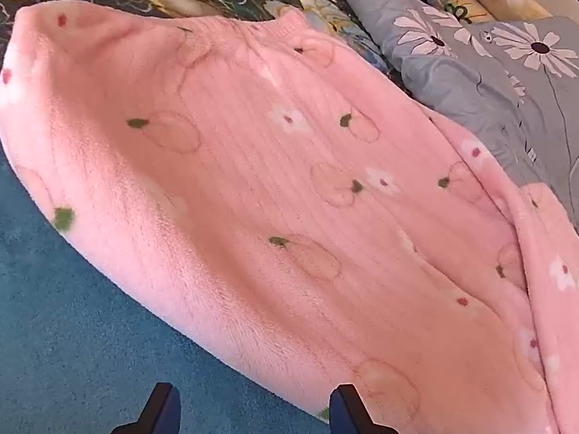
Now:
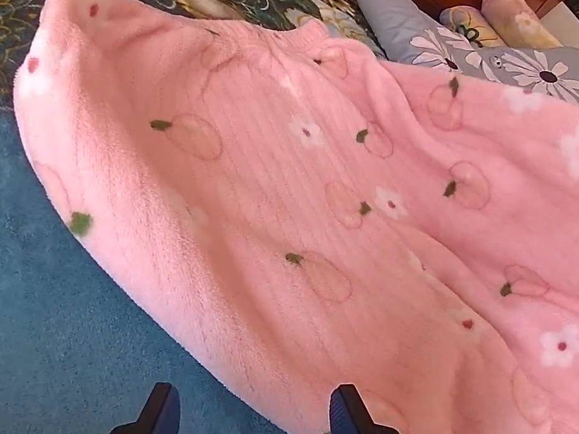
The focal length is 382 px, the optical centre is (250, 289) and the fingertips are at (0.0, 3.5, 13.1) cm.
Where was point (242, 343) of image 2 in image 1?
[230, 318]
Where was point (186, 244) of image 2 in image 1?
[165, 225]
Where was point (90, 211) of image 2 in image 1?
[71, 205]
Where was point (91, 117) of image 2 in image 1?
[64, 117]
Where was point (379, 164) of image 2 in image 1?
[365, 147]
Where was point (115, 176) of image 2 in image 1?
[91, 169]
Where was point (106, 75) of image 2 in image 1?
[78, 79]
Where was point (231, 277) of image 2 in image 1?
[216, 257]
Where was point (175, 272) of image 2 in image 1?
[156, 253]
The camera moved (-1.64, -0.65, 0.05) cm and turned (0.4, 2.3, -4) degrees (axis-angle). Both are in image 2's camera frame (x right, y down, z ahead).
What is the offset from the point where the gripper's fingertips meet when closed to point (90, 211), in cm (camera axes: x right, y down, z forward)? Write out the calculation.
Same point in image 1: (71, 205)
Lens distortion: too large to triangulate
Depth ≈ 14.4 cm
Right of the camera ≈ -6.5 cm
Down from the camera ≈ -3.2 cm
From the fingertips = (right, down, depth) - fingertips = (-6.5, -3.2, 14.4) - (0.0, 3.5, 13.1) = (-6.5, -6.7, 1.3) cm
Between the fingers? no
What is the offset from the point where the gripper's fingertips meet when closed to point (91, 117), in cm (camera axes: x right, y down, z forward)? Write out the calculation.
Same point in image 1: (64, 117)
Lens distortion: too large to triangulate
Depth ≈ 13.9 cm
Right of the camera ≈ -6.7 cm
Down from the camera ≈ -7.3 cm
From the fingertips = (right, down, depth) - fingertips = (-6.7, -7.3, 13.9) - (0.0, 3.5, 13.1) = (-6.7, -10.8, 0.8) cm
Between the fingers? no
